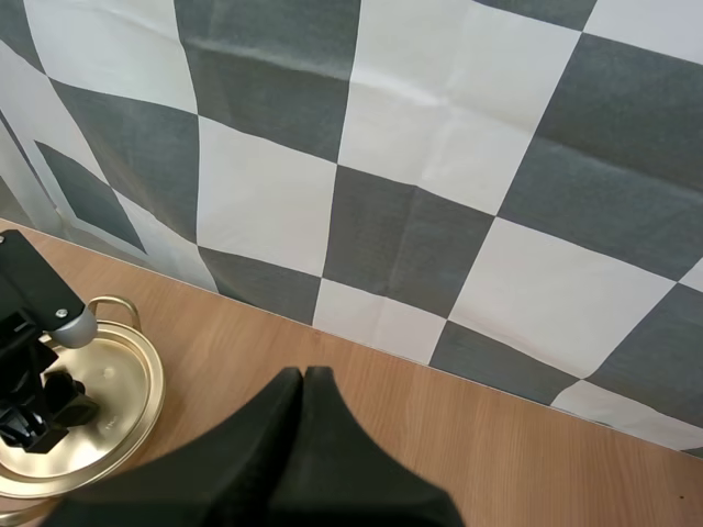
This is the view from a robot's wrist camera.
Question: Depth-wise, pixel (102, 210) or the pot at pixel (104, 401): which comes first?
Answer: The pot at pixel (104, 401).

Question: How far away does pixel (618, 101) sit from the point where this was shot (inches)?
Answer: 11.0 inches.

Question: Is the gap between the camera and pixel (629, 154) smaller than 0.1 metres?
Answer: No.

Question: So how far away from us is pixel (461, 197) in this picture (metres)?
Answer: 0.376 metres.

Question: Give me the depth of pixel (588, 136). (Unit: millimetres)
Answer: 302 millimetres.

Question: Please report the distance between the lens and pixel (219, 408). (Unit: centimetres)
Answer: 47.3 centimetres.

